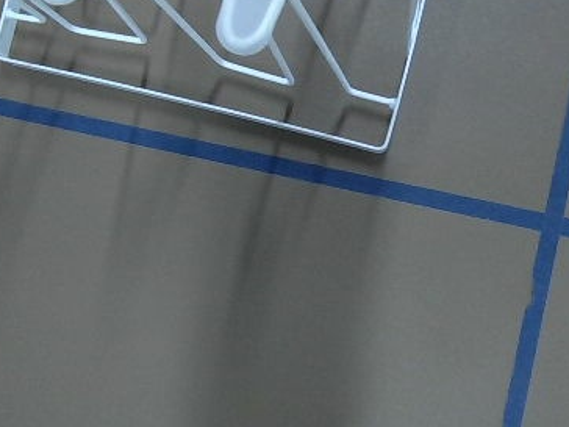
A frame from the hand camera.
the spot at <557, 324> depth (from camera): 37 cm
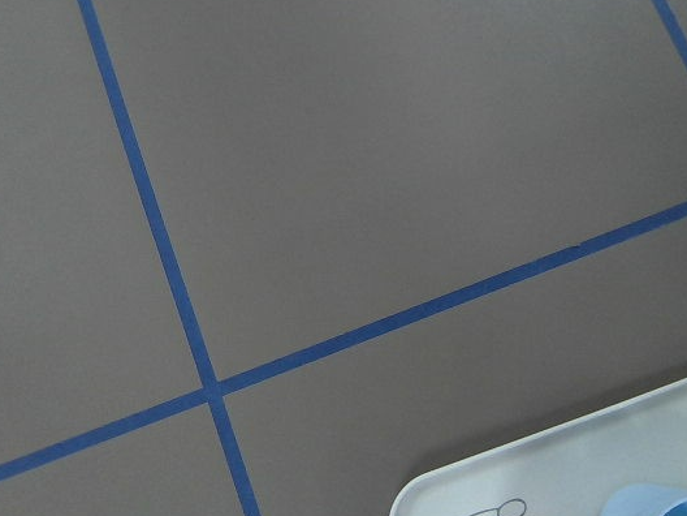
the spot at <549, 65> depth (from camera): 43 cm
